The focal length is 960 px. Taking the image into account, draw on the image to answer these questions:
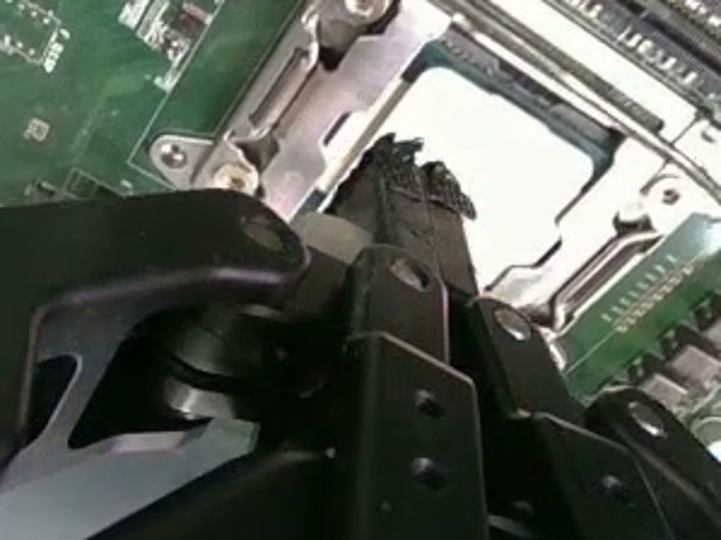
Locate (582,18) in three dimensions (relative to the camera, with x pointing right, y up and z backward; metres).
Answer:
(0.038, 0.044, -0.166)

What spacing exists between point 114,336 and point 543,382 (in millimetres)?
52

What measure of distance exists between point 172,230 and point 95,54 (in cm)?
9.0

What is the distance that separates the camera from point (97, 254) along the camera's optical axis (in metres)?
0.092

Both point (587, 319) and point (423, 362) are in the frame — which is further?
point (587, 319)

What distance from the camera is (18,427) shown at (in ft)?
0.231

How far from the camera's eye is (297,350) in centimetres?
11.3

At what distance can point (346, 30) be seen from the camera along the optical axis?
0.550 feet

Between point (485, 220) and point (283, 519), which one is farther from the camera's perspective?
point (485, 220)

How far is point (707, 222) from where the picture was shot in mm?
192

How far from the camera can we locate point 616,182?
180 mm

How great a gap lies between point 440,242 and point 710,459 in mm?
47

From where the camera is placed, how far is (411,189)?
15.1 cm

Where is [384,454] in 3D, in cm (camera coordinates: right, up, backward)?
(0.2, -1.6, -8.3)

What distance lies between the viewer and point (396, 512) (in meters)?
0.076

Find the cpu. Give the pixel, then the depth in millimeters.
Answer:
(507,148), 176 millimeters

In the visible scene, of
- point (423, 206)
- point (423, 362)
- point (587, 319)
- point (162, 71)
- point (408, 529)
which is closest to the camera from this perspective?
point (408, 529)

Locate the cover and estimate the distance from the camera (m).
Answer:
[350, 13], 0.163 m
